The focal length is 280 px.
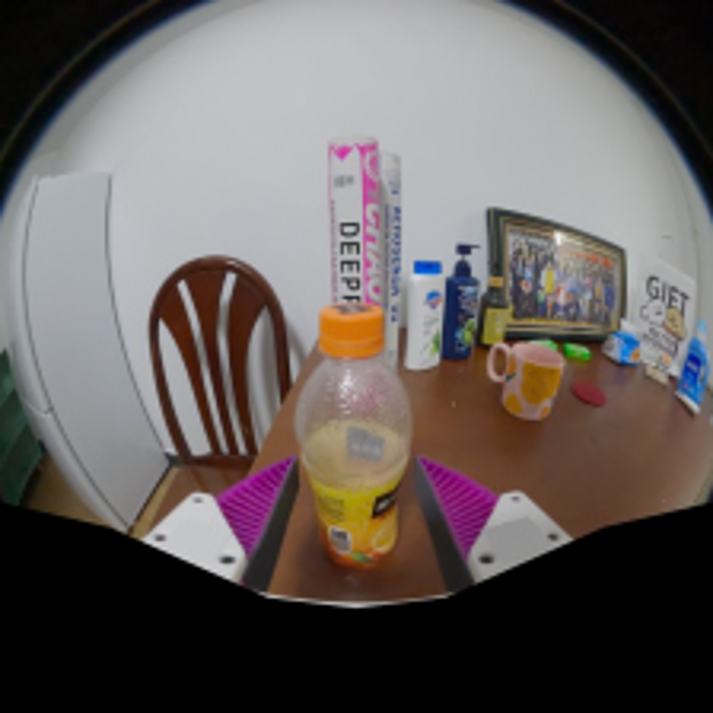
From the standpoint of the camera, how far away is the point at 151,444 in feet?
3.186

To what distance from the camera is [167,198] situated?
625 millimetres

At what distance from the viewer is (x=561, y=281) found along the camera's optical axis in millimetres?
632

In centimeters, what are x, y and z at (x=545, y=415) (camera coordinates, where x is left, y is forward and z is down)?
(-30.3, 36.6, 9.8)

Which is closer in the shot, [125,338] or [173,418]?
[173,418]

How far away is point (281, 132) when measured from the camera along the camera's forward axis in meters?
0.568

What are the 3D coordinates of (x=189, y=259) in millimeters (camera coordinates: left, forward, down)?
(526, 712, -298)

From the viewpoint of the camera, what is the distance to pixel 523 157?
0.555 meters

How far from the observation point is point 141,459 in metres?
0.893

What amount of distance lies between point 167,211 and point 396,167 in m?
0.752

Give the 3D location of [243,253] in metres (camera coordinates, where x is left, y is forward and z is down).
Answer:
(0.329, 0.712, -0.292)

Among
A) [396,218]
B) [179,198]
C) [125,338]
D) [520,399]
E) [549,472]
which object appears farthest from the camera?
[125,338]

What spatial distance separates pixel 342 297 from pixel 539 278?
61.3 cm

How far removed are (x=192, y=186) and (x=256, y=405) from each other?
77.2 centimetres

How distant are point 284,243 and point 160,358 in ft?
1.559

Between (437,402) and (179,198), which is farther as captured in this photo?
(179,198)

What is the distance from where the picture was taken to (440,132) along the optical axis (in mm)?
558

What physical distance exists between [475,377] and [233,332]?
56.9 centimetres

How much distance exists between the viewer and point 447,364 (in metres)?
0.557

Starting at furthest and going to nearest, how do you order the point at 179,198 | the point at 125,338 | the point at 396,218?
1. the point at 125,338
2. the point at 179,198
3. the point at 396,218

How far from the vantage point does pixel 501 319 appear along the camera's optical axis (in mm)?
585

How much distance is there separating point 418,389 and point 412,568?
1.037 feet

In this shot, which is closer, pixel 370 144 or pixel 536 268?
pixel 370 144
